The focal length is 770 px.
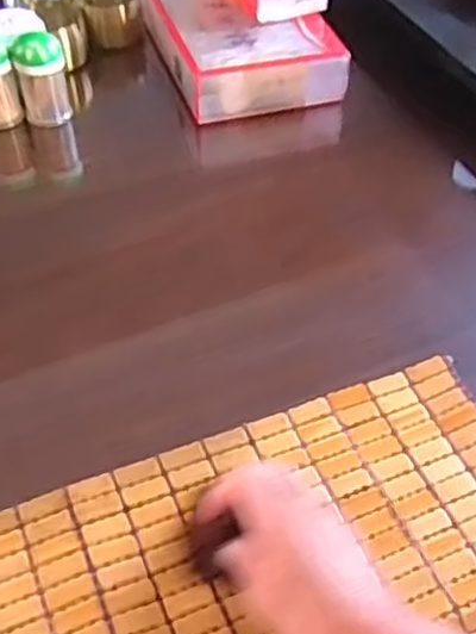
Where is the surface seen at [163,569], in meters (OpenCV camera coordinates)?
(-0.048, 0.163, 0.492)

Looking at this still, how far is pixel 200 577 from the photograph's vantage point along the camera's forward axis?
48.8 cm

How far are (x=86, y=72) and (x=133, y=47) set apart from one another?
0.065 metres

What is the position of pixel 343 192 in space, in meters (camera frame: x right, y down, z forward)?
(0.099, -0.116, 0.725)

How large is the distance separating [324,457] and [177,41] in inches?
19.65

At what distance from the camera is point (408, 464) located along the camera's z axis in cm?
54.1

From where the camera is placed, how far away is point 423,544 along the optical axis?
0.501 m

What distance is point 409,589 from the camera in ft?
1.572

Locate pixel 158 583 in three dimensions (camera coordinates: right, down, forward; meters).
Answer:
(-0.051, 0.171, 0.485)

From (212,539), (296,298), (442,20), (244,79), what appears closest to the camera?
(212,539)

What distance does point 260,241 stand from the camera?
711mm

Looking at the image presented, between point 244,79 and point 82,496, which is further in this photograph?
point 244,79

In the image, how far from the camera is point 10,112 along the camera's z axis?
82.2 centimetres

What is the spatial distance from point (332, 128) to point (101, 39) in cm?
28.9

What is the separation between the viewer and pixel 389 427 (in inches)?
22.17

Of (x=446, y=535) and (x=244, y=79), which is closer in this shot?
(x=446, y=535)

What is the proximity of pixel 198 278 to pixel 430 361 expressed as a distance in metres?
0.228

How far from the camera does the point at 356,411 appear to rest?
57.2cm

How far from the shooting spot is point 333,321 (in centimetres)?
68.7

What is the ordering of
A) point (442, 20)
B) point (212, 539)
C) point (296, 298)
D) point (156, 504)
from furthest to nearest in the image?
1. point (442, 20)
2. point (296, 298)
3. point (156, 504)
4. point (212, 539)

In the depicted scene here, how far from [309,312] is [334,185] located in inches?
5.04

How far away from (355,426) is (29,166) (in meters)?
0.501

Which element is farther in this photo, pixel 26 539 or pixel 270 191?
pixel 270 191
